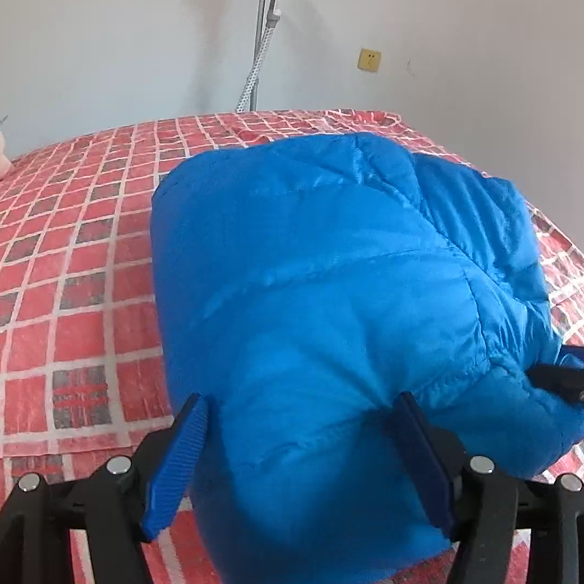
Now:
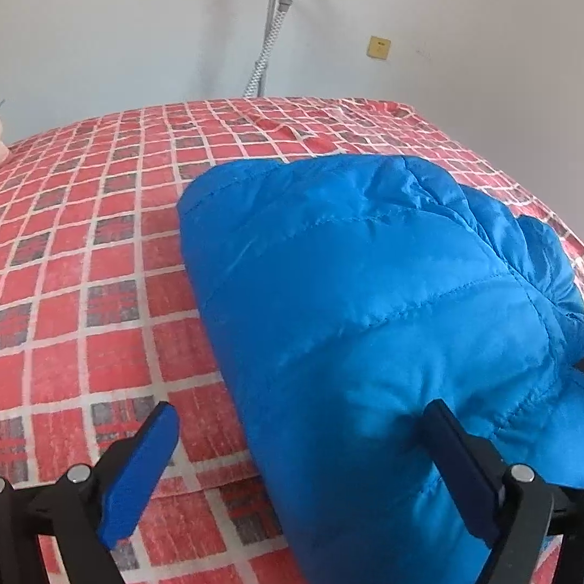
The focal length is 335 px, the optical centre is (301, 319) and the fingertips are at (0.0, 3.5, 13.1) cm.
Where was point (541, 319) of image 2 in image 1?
[474, 298]
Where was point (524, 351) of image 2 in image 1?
[443, 327]
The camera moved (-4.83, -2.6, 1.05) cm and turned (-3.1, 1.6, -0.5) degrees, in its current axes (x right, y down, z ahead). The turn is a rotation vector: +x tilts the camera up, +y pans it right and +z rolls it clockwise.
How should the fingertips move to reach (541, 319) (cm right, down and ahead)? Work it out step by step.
Same point in image 1: (474, 298)
Lens distortion: too large to triangulate
Depth: about 14.8 cm
Right of the camera: about 13.1 cm
Down from the camera: about 0.1 cm
Offset = (right, down, depth) - fingertips = (13.1, 0.1, 14.8) - (0.0, 3.5, 13.1) = (13.1, -3.4, 1.7) cm
Between the fingers? no
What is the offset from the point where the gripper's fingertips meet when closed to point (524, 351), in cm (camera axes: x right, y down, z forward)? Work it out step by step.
Same point in image 1: (443, 327)
Lens distortion: too large to triangulate
Depth: about 13.3 cm
Right of the camera: about 10.6 cm
Down from the camera: about 1.6 cm
Offset = (right, down, depth) - fingertips = (10.6, 1.6, 13.3) - (0.0, 3.5, 13.1) = (10.6, -1.9, 0.2) cm
Between the fingers? no
